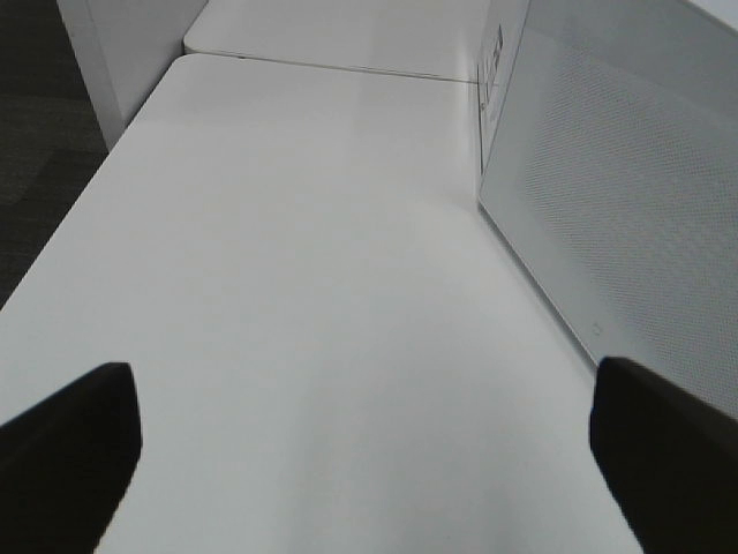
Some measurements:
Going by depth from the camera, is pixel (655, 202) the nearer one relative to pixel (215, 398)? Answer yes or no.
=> Yes.
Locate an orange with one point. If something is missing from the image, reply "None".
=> None
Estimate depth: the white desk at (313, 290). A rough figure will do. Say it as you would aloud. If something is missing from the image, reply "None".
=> Three hundred eighty-four millimetres.
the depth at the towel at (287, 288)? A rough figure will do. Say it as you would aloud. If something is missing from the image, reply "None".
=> None
